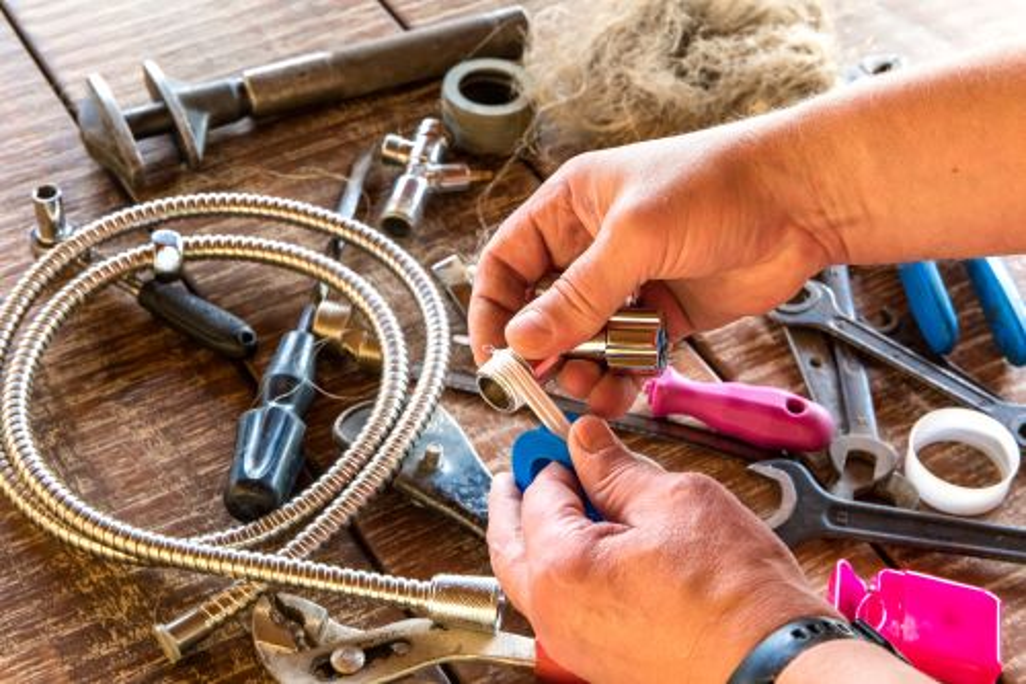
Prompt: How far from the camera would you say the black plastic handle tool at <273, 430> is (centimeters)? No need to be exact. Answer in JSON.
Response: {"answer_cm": 102}

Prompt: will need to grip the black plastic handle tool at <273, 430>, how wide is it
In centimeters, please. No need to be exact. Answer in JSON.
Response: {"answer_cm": 3}

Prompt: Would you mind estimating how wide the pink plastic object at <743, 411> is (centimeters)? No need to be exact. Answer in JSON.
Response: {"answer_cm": 3}

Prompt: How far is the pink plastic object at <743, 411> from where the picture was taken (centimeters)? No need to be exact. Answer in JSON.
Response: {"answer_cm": 105}

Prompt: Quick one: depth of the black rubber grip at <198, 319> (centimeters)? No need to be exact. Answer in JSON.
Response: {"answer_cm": 109}

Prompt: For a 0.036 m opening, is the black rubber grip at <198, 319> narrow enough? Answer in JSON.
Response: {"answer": true}

